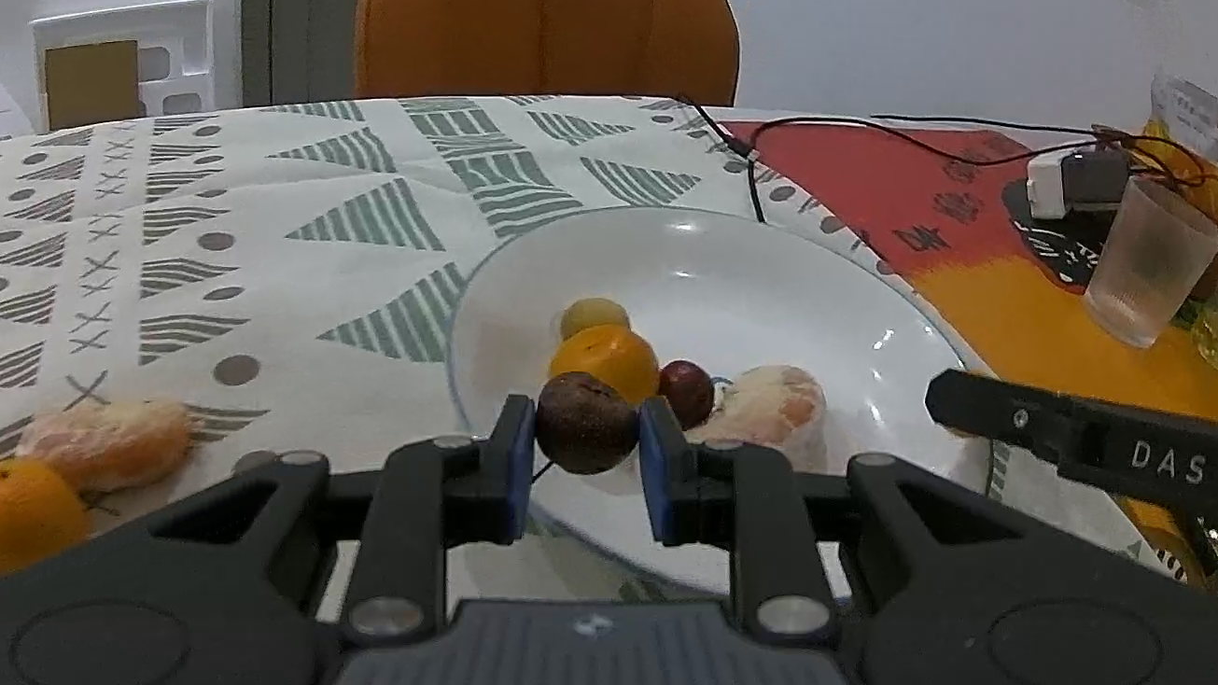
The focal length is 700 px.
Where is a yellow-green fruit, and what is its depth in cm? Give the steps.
Location: (584, 314)
Endpoints: (560, 321), (624, 309)
Apparent span = √((624 − 560)² + (321 − 309)²) = 65 px
Real span ≈ 2.5 cm
Distance = focal length × real span ÷ apparent span = 700 × 2.5 ÷ 65 = 26.9 cm
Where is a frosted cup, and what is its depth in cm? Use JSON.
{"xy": [1159, 250], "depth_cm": 34.3}
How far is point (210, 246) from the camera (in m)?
0.294
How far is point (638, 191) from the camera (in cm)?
41.4
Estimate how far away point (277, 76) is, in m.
1.500
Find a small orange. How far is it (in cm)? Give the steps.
Location: (615, 356)
Endpoints: (562, 343), (658, 375)
Apparent span = √((658 − 562)² + (375 − 343)²) = 101 px
Real span ≈ 3.5 cm
Distance = focal length × real span ÷ apparent span = 700 × 3.5 ÷ 101 = 24.3 cm
